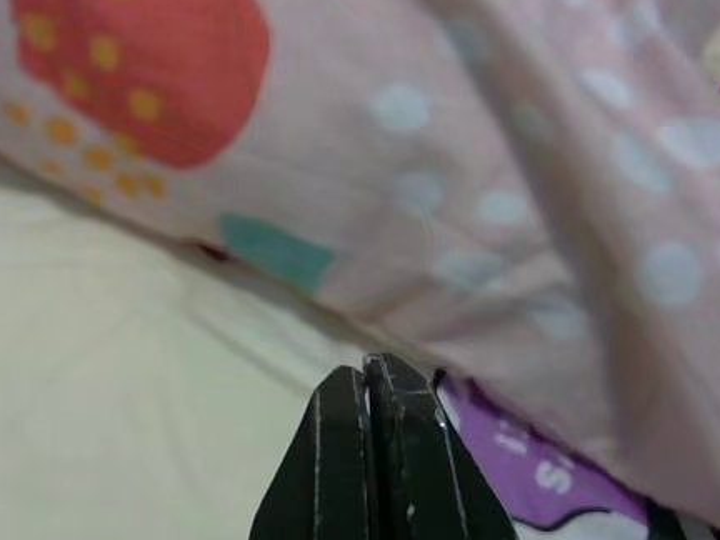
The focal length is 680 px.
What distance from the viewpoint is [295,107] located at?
0.177 m

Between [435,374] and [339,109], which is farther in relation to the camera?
[435,374]

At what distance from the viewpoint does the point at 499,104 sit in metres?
0.166

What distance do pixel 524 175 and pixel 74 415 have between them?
0.140m

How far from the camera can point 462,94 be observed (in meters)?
0.168

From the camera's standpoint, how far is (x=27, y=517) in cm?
17.2

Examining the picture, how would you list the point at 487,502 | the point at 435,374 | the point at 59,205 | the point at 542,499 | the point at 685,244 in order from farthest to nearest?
1. the point at 59,205
2. the point at 435,374
3. the point at 542,499
4. the point at 685,244
5. the point at 487,502

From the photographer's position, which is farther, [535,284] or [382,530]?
[535,284]

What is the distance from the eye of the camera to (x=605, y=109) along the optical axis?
0.164 m

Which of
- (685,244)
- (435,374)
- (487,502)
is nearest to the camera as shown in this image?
(487,502)

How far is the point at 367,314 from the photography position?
19.9 centimetres

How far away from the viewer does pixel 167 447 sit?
0.613 ft

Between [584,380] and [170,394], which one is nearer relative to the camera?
[584,380]

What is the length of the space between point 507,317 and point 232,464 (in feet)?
0.280

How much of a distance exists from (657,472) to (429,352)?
0.066 metres

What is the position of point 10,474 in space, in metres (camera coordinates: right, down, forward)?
(-0.096, 0.056, 0.178)

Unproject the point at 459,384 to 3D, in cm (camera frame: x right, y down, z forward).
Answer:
(3.0, 3.5, 20.6)

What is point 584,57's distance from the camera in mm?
170

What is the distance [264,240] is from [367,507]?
0.435 ft

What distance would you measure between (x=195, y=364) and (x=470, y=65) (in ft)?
0.376

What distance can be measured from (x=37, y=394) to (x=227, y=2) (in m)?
0.122

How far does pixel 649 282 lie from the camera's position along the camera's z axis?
0.510 feet

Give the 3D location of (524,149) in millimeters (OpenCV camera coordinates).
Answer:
(39, -28, 165)
